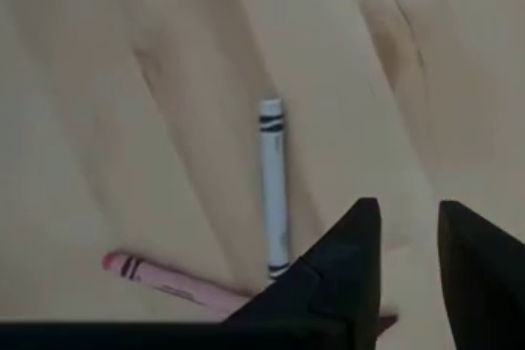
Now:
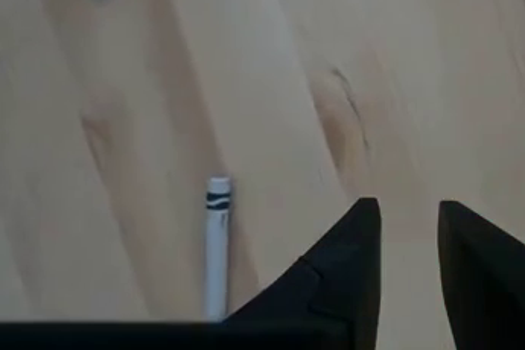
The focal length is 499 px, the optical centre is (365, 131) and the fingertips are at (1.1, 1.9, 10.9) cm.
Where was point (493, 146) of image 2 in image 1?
out of view
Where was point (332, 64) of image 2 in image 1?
out of view
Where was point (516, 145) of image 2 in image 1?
out of view
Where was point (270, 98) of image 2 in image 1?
[316, 14]
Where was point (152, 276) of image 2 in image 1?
[214, 197]
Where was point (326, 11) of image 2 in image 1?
out of view
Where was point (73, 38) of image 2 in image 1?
out of view
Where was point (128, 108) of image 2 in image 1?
[173, 35]
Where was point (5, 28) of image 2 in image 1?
out of view
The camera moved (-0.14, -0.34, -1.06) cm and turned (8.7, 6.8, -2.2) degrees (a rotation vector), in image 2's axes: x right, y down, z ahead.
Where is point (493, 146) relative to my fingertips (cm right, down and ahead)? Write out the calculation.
In image 1: out of view, so can't triangulate
Depth ~ 19.4 cm
Right of the camera = (x - centre x) * depth / focal length = (493 - 365) * 19.4 / 499 = 5.0 cm
Down from the camera = (y - centre y) * depth / focal length = (146 - 131) * 19.4 / 499 = 0.6 cm
Offset = (right, down, depth) - fingertips = (5.0, 0.6, 19.4) - (1.1, 1.9, 10.9) = (3.9, -1.3, 8.5) cm
Would the fingertips close on that exact spot? no
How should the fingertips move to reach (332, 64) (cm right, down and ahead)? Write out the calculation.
In image 1: out of view, so can't triangulate
Depth ~ 19.5 cm
Right of the camera = (x - centre x) * depth / focal length = (332 - 365) * 19.5 / 499 = -1.3 cm
Down from the camera = (y - centre y) * depth / focal length = (64 - 131) * 19.5 / 499 = -2.6 cm
Offset = (right, down, depth) - fingertips = (-1.3, -2.6, 19.5) - (1.1, 1.9, 10.9) = (-2.4, -4.5, 8.6) cm
Would the fingertips close on that exact spot? no
